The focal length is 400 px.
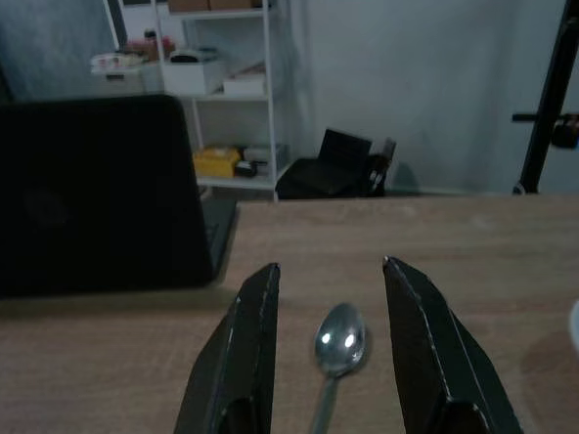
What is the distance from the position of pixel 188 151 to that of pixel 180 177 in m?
0.024

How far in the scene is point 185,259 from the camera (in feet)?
1.270

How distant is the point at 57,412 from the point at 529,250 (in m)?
0.459

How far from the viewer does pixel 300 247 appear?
462 mm

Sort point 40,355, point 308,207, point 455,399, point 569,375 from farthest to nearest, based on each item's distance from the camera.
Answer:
point 308,207, point 40,355, point 569,375, point 455,399

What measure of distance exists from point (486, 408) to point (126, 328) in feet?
1.160

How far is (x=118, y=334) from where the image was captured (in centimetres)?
35.5

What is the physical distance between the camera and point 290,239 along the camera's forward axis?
0.479 meters

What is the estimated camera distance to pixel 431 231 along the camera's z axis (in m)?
0.476

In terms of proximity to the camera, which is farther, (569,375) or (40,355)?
(40,355)

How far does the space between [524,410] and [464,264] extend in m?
0.173

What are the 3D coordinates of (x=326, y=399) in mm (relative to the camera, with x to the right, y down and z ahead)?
(26, 128, 280)

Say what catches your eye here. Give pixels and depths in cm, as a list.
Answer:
- spoon [335,360]: 29.8 cm

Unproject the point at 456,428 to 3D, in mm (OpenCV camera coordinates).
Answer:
(27, 35, 65)

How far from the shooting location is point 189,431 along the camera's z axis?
0.211ft

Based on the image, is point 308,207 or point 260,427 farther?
point 308,207

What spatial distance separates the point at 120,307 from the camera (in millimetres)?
388

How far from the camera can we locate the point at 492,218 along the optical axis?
1.615ft
